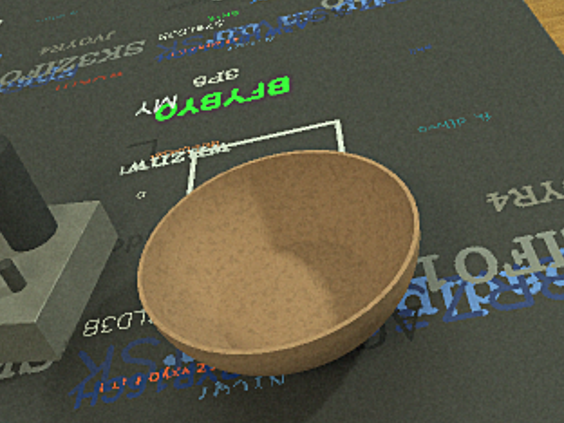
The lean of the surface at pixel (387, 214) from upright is 29°.
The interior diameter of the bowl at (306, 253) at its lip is 4.6 inches.
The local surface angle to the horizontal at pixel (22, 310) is 0°.
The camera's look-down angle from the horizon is 38°.
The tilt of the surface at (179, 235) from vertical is 17°.
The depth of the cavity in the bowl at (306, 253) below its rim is 1.5 inches.
